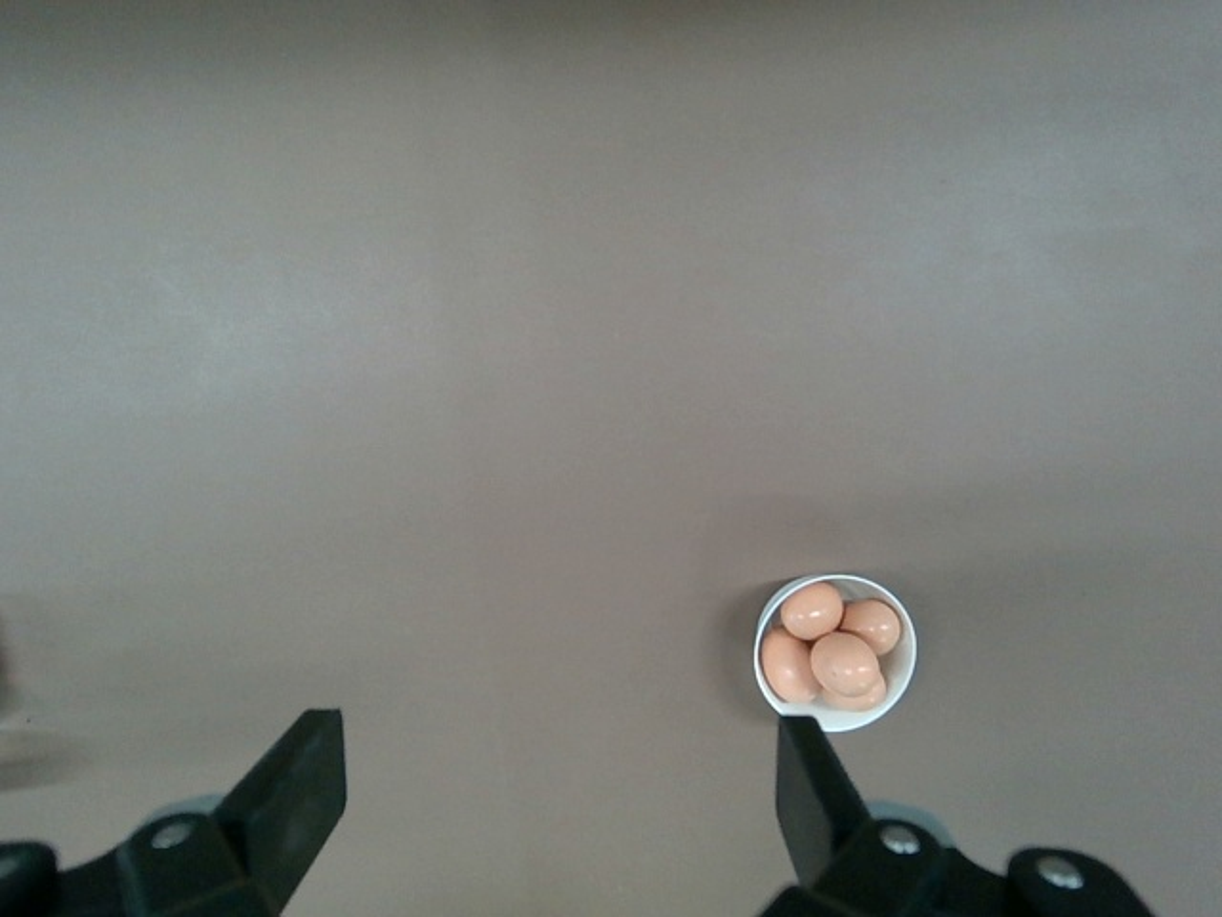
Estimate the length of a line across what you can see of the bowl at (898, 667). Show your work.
Actual span: about 11.4 cm
Edge pixels: (835, 575), (835, 730)
Apparent span = 730 - 575 = 155 px
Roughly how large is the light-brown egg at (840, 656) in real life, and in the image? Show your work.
Actual span: about 4.5 cm
Edge pixels: (829, 634), (859, 694)
Apparent span = sqrt((859 - 829)^2 + (694 - 634)^2) = 67 px
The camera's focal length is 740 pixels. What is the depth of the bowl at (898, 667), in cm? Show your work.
Depth = focal length * actual span / apparent span = 740 * 11.4 / 155 = 54.4 cm
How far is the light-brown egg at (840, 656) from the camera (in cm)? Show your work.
Depth = focal length * actual span / apparent span = 740 * 4.5 / 67 = 49.7 cm
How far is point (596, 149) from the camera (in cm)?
53.6
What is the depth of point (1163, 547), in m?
0.58
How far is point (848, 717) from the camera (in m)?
0.54
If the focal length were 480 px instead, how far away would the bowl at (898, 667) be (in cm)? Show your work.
Depth = focal length * actual span / apparent span = 480 * 11.4 / 155 = 35.3 cm
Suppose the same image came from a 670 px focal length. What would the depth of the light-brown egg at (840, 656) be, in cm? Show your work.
Depth = focal length * actual span / apparent span = 670 * 4.5 / 67 = 45.0 cm
